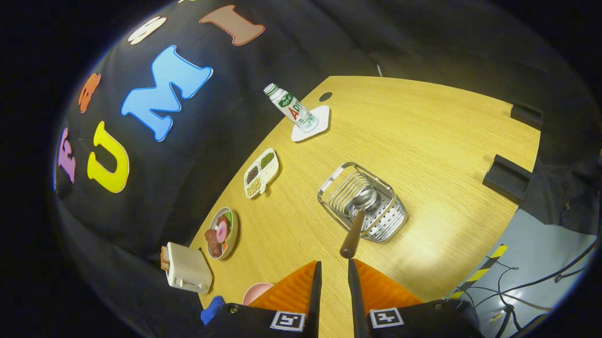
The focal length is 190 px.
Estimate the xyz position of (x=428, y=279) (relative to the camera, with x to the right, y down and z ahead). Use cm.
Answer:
(15.6, 15.9, 15.9)

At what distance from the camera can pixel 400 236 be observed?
0.23 metres

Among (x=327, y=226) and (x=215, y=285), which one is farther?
(x=215, y=285)

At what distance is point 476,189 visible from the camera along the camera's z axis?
0.594 ft

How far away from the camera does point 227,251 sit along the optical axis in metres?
0.48

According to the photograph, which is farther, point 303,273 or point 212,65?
point 212,65

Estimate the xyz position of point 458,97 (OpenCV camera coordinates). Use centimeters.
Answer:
(34.5, -20.7, 29.7)

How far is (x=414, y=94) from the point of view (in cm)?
39.4

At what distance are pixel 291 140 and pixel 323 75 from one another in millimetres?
462

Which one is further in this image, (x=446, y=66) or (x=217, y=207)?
(x=217, y=207)

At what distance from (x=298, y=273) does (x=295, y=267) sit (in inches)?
9.66

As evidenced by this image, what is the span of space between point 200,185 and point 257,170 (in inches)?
12.94

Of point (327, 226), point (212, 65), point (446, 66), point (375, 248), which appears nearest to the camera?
point (375, 248)

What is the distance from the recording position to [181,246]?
570 mm

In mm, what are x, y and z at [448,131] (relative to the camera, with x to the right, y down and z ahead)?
(270, -92, 274)

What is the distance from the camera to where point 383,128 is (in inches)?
15.27

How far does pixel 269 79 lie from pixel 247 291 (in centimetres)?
84.2

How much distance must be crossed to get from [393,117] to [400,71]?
0.48 m

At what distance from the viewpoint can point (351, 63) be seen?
820mm

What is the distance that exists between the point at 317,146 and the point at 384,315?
478mm

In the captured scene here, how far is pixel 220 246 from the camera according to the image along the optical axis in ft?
1.74

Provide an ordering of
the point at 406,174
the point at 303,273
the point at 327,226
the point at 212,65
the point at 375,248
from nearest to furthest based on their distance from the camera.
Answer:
the point at 303,273 < the point at 375,248 < the point at 406,174 < the point at 327,226 < the point at 212,65

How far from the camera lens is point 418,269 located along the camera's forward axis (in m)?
0.18
